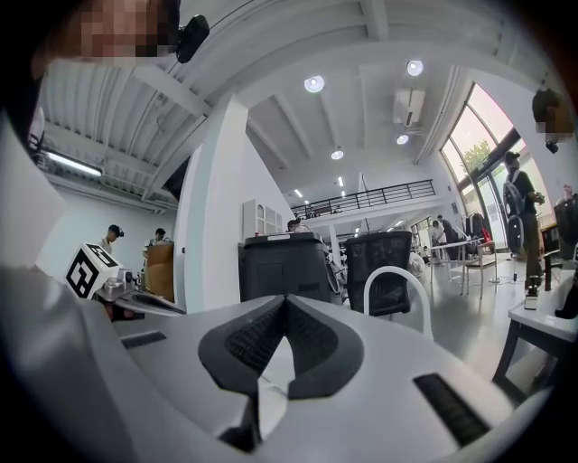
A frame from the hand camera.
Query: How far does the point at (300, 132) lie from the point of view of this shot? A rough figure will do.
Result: 491 centimetres
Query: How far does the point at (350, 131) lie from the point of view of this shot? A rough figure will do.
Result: 452 centimetres
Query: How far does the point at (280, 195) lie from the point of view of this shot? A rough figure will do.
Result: 376 centimetres
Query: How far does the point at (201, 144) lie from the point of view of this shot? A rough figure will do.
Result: 140 centimetres
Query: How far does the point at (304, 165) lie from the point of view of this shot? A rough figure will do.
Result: 633 centimetres
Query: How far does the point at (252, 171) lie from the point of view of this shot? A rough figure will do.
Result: 269 centimetres
